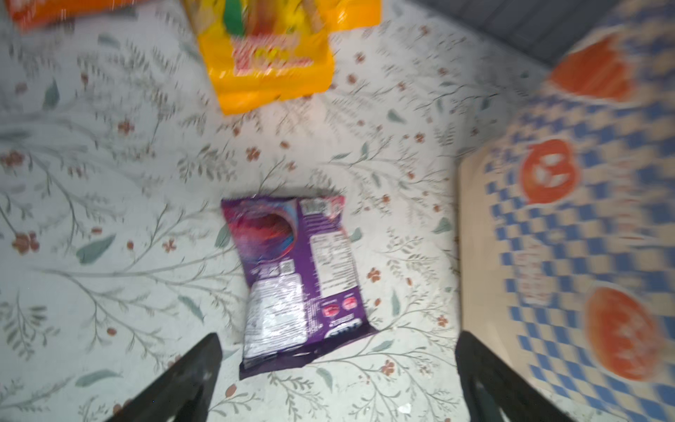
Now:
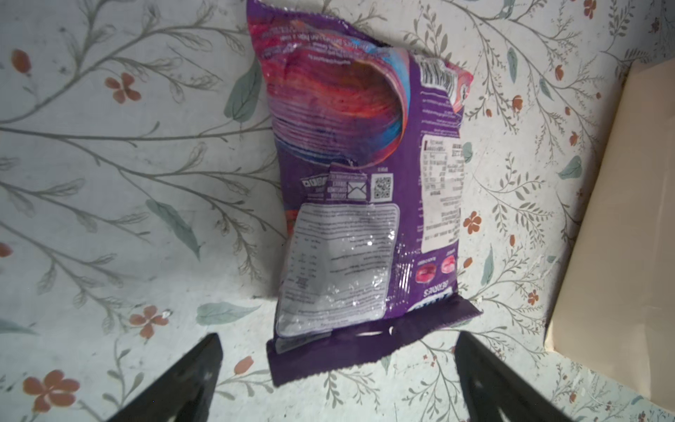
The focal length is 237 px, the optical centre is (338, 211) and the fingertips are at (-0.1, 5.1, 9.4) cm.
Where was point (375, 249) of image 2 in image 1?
[290, 299]
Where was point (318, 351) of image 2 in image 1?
[268, 364]
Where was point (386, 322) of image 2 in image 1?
[312, 346]
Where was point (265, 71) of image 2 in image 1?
[230, 227]
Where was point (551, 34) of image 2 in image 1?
[398, 158]
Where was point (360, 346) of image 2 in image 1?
[294, 360]
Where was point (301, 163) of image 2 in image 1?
[248, 264]
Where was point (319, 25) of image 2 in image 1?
[252, 202]
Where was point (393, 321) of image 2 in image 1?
[319, 345]
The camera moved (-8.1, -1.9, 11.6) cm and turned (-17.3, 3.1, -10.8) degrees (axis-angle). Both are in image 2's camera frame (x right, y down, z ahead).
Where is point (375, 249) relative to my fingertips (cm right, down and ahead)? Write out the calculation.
Match in image 1: (290, 299)
Lens distortion: small
Without the rotation = (290, 299) rotated by (17.3, -3.1, 10.8) degrees = (271, 214)
Parallax in x = 271 − 375 = -104 px
Pixels from centre = 271 − 338 = -67 px
Depth = (focal length × move right − pixels from centre × move ahead) ÷ parallax = (237 × (-8.1) − (-67) × 11.6) ÷ (-104) = (-1919.7 − (-777.2)) ÷ (-104) = -1142.5 ÷ (-104) = 11.0 cm
Right of the camera = (x − centre x) × depth ÷ focal length = (375 − 338) × 11.0 ÷ 237 = 1.7 cm
Down from the camera = (y − centre y) × depth ÷ focal length = (249 − 211) × 11.0 ÷ 237 = 1.8 cm
From the fingertips = (right, down, depth) − fingertips = (1.7, 1.8, 11.0) − (-0.1, 5.1, 9.4) = (1.8, -3.3, 1.6) cm
Is that point where the fingertips would close? no
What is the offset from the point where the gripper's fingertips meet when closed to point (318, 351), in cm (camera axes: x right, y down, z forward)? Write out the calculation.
Match in image 1: (268, 364)
Lens distortion: small
Without the rotation = (268, 364) rotated by (17.3, -3.1, 10.8) degrees = (245, 265)
Parallax in y = 265 − 351 = -86 px
Pixels from centre = 265 − 211 = 54 px
Depth = (focal length × move down − pixels from centre × move ahead) ÷ parallax = (237 × (-1.9) − 54 × 11.6) ÷ (-86) = (-450.3 − 626.4) ÷ (-86) = -1076.7 ÷ (-86) = 12.5 cm
Right of the camera ≈ -1.0 cm
Down from the camera ≈ 6.9 cm
From the fingertips = (right, down, depth) − fingertips = (-1.0, 6.9, 12.5) − (-0.1, 5.1, 9.4) = (-0.9, 1.8, 3.1) cm
Is that point where the fingertips would close? no
